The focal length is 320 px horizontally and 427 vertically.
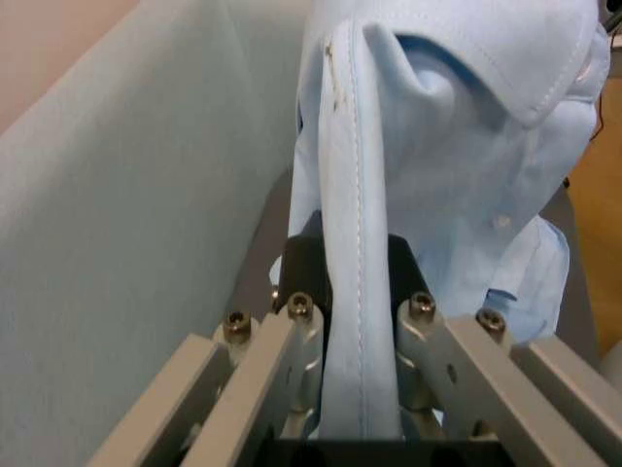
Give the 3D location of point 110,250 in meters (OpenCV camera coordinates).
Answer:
(-0.273, 0.015, 0.430)

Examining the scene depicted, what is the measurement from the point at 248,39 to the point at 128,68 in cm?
25.4

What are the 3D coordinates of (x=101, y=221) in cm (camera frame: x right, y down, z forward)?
(-27.9, -1.5, 42.1)

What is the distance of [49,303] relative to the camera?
36.5cm

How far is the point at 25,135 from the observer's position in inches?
15.24

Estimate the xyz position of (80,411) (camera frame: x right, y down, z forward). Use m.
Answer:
(-0.287, 0.164, 0.391)

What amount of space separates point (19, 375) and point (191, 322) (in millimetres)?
242

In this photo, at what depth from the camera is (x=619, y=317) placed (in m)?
0.887

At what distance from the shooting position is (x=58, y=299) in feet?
1.228

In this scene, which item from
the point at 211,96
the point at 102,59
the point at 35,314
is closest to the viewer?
the point at 35,314

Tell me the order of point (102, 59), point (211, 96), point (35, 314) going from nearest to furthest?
point (35, 314)
point (102, 59)
point (211, 96)

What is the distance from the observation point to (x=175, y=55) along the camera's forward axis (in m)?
0.535

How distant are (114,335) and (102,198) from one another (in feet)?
0.462

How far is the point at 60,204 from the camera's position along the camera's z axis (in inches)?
14.97

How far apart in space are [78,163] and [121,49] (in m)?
0.170

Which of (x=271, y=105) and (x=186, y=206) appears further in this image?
(x=271, y=105)

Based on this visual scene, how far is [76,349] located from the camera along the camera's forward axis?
0.389 m

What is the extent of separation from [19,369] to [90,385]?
0.079 meters

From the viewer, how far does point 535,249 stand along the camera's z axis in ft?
1.459

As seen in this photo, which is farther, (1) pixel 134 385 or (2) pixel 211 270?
(2) pixel 211 270

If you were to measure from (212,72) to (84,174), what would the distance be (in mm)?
293

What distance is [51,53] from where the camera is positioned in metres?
0.479
